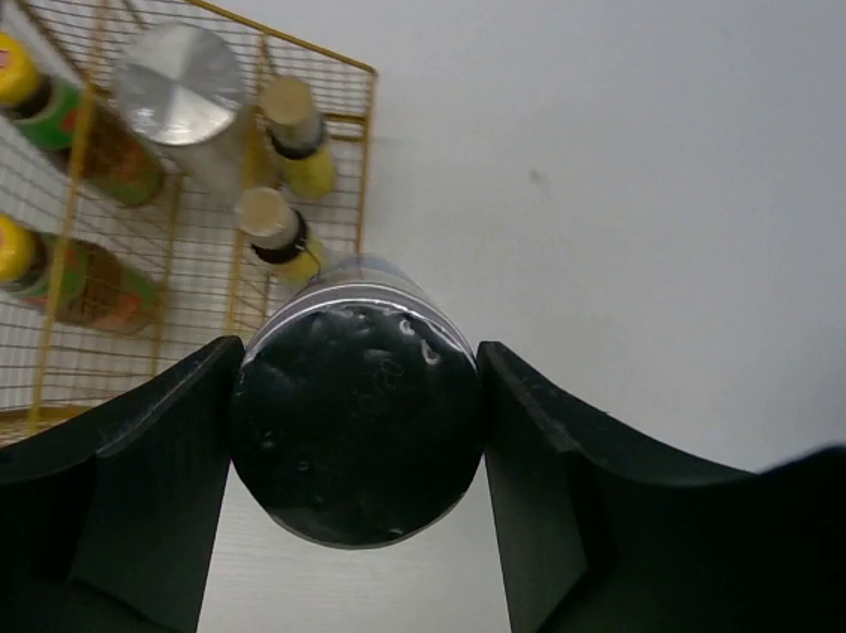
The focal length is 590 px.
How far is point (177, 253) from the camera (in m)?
0.49
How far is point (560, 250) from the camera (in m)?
0.51
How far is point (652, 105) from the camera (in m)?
0.54
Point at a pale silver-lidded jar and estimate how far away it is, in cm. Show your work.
Position in the image: (183, 90)
Edge pixels: (161, 149), (235, 57)
Size in pixels = √((235 - 161)² + (149 - 57)²) = 118 px
Actual size ≈ 6.5 cm
Distance from the camera = focal length × actual size / size in pixels = 590 × 6.5 / 118 = 32.5 cm
